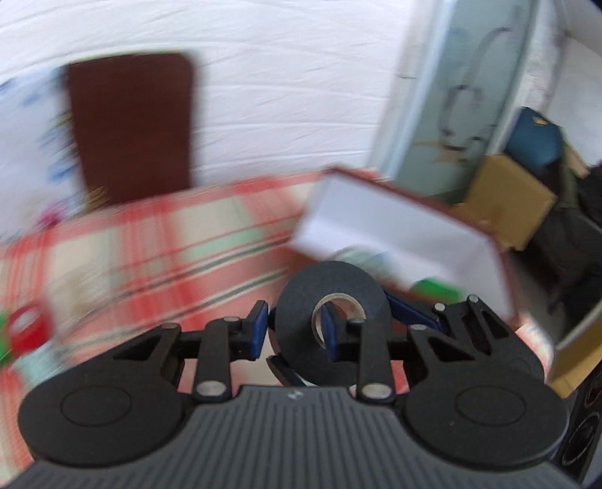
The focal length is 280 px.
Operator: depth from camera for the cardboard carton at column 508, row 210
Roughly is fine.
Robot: 943 millimetres
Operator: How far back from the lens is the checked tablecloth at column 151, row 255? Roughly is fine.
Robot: 333 millimetres
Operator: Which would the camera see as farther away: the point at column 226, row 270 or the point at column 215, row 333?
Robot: the point at column 226, row 270
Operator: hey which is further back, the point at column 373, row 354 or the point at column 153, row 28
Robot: the point at column 153, row 28
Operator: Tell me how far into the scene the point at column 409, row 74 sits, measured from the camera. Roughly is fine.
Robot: 562 millimetres
